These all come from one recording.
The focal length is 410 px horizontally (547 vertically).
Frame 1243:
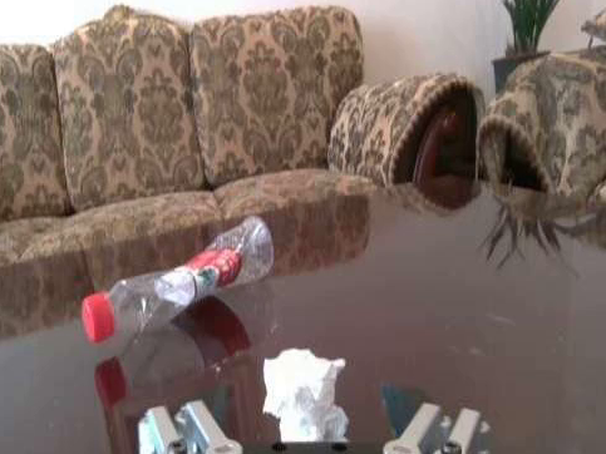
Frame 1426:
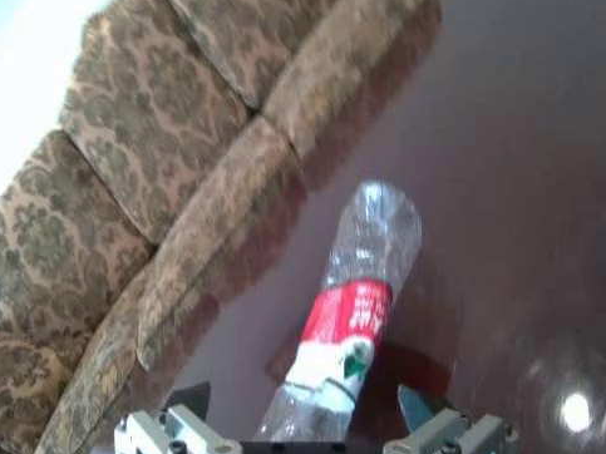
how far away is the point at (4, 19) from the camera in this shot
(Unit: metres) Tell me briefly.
About 1.54 m from the camera.
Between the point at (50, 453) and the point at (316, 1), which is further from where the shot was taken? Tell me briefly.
The point at (316, 1).
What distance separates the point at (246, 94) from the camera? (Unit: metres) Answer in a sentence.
I'd estimate 1.44 m.
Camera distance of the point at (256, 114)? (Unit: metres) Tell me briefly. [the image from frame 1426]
Maybe 1.44 m.
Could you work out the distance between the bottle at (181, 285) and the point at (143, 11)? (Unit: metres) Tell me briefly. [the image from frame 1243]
Somewhere around 1.76 m.
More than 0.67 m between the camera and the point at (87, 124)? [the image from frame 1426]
yes
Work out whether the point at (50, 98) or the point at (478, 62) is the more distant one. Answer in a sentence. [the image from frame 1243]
The point at (478, 62) is further away.
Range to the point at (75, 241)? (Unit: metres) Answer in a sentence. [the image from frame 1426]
That's 1.44 m.
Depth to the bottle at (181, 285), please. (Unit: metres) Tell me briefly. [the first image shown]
About 0.38 m.
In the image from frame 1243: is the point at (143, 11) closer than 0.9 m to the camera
no
